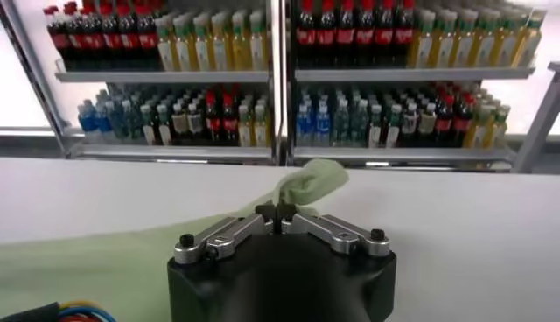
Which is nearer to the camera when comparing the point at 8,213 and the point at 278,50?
the point at 8,213

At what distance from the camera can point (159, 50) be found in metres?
1.12

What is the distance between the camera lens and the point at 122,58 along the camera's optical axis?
1161 millimetres

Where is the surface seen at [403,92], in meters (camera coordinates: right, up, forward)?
(0.547, 0.327, 1.313)

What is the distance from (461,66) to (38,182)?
1275mm

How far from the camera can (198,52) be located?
112.0 cm

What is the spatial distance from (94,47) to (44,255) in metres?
1.13

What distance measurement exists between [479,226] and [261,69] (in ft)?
3.17

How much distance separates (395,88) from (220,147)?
84.4 centimetres

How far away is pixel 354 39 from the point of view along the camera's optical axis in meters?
1.07

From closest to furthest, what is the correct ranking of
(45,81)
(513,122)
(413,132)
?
(413,132), (513,122), (45,81)

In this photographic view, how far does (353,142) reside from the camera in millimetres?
1240

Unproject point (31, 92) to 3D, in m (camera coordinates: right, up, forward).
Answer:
(-1.712, 0.489, 1.953)

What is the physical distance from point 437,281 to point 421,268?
0.054 feet

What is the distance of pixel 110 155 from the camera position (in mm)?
1255

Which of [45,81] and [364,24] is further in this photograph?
[45,81]

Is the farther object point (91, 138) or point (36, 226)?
point (91, 138)

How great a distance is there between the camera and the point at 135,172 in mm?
405

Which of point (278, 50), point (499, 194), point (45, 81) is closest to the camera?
point (499, 194)

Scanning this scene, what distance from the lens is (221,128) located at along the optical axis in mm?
1260

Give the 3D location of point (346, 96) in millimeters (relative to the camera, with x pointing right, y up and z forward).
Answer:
(278, 300, 1287)

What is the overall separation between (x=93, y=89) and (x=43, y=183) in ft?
6.27

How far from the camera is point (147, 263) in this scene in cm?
27.3
